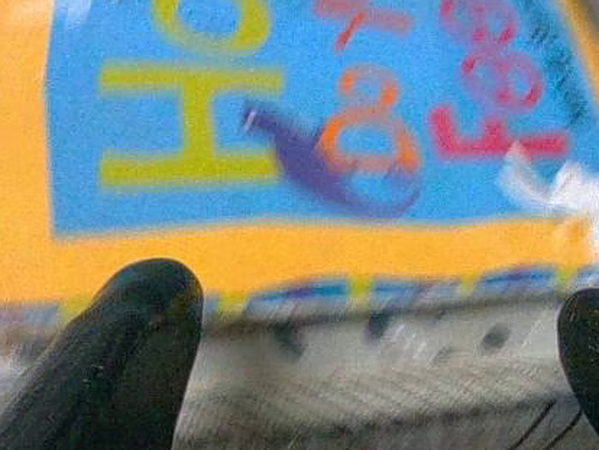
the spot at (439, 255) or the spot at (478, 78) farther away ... The spot at (478, 78).
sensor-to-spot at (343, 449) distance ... 0.13 meters.
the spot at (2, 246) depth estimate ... 0.13 meters.
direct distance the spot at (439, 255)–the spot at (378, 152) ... 0.03 meters.
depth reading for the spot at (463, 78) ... 0.17 meters.
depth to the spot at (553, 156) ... 0.16 meters.
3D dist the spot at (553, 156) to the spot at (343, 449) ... 0.10 meters.
